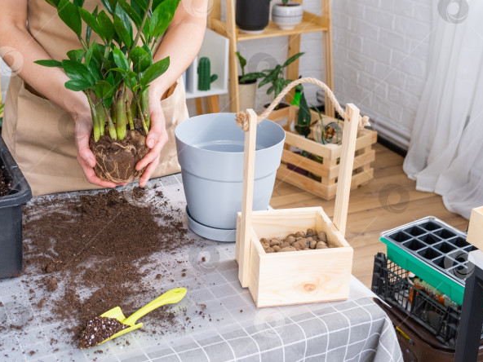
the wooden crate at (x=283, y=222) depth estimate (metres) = 1.87
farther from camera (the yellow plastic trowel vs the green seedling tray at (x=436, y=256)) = green seedling tray
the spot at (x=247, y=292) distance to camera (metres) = 1.79
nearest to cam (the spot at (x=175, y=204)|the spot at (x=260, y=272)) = spot at (x=260, y=272)
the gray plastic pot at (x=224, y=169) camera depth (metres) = 1.85
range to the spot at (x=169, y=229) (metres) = 2.00
